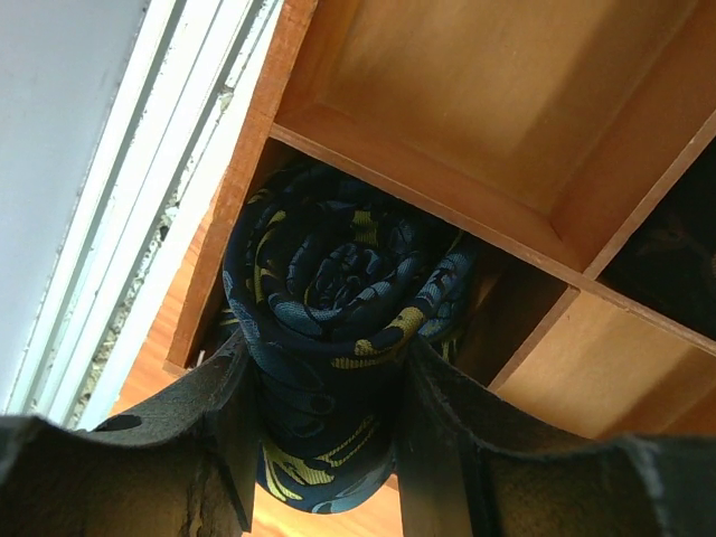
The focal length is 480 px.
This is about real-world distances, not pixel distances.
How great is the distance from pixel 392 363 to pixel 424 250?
0.033 meters

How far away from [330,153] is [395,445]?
0.250ft

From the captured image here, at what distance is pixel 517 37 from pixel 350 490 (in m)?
0.132

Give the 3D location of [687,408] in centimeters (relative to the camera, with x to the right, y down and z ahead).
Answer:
(11.5, 4.9, 17.3)

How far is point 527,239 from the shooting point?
12.2 centimetres

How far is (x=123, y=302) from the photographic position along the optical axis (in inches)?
9.35

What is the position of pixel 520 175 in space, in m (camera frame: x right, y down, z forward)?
(0.050, -0.029, 0.151)

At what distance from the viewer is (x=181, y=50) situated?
18.2 cm

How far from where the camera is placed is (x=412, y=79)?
0.145m

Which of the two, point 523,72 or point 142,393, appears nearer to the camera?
point 142,393

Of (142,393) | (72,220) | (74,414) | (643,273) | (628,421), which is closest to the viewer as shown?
(142,393)

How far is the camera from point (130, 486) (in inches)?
2.37

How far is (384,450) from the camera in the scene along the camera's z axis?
0.414 ft

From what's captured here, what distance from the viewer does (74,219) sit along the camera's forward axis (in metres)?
0.244

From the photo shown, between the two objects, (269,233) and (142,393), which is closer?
(142,393)

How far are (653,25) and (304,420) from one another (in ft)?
0.446

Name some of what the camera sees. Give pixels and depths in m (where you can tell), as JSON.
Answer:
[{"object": "wooden tray", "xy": [412, 168], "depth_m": 0.132}, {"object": "rolled navy tie", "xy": [333, 280]}]

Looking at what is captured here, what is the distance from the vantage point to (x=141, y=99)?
20.2cm
